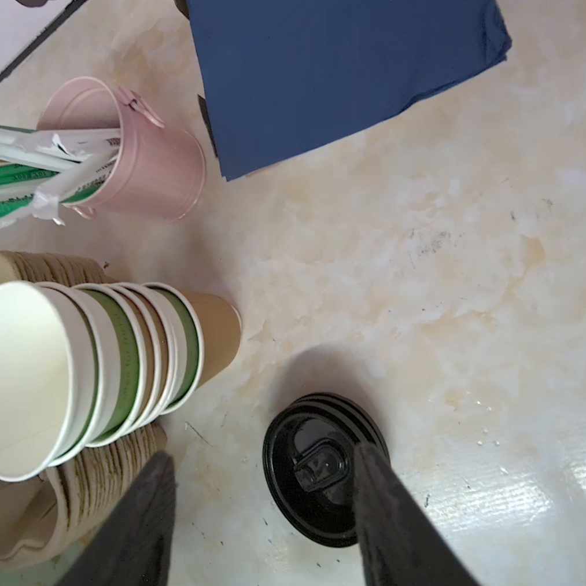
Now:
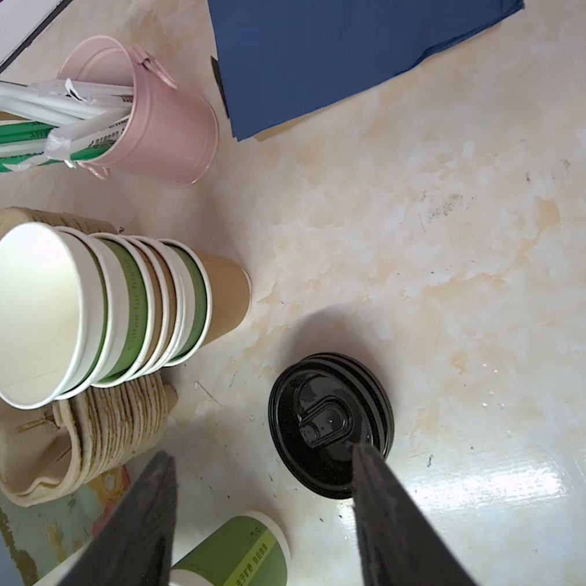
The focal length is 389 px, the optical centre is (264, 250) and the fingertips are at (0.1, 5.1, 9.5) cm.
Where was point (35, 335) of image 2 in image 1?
[20, 395]
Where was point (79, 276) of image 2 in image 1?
[67, 336]
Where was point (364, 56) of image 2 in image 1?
[352, 102]
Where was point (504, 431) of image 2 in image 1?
[500, 469]
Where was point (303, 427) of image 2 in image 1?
[298, 470]
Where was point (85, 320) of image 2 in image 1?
[76, 383]
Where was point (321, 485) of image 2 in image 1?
[318, 532]
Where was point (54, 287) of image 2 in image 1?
[40, 343]
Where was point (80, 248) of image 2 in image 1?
[67, 305]
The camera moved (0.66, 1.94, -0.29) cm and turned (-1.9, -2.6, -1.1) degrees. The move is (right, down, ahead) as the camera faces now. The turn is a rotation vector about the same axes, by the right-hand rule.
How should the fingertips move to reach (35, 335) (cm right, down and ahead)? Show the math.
Match in image 1: (20, 395)
Lens distortion: small, but non-square pixels can throw off triangulation
Estimated depth ≈ 22.9 cm
Right of the camera ≈ -13.4 cm
Down from the camera ≈ 4.7 cm
From the fingertips = (right, down, depth) - fingertips = (-13.4, 4.7, 22.9) - (0.1, 5.1, 9.5) = (-13.5, -0.4, 13.4) cm
Between the fingers? no
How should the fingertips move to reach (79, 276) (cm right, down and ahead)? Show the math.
Match in image 1: (67, 336)
Lens distortion: small, but non-square pixels can throw off triangulation
Estimated depth ≈ 19.3 cm
Right of the camera = (x - centre x) * depth / focal length = (79 - 264) * 19.3 / 389 = -9.2 cm
Down from the camera = (y - centre y) * depth / focal length = (276 - 250) * 19.3 / 389 = 1.3 cm
From the fingertips = (right, down, depth) - fingertips = (-9.2, 1.3, 19.3) - (0.1, 5.1, 9.5) = (-9.3, -3.8, 9.8) cm
Between the fingers? no
